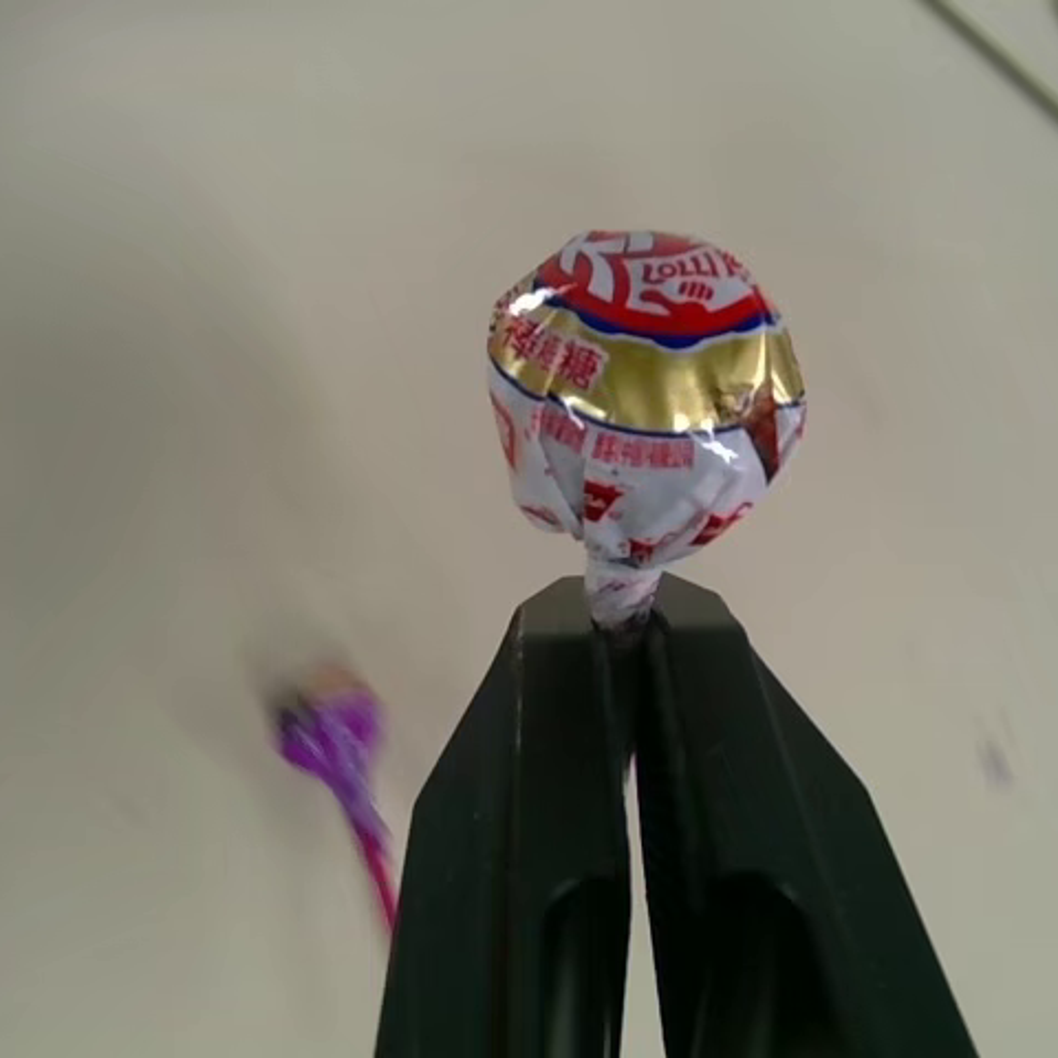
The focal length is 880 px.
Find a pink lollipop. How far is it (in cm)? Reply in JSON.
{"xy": [644, 386], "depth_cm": 7.3}
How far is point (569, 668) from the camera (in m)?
0.076
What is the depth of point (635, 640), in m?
0.084
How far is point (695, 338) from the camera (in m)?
0.074
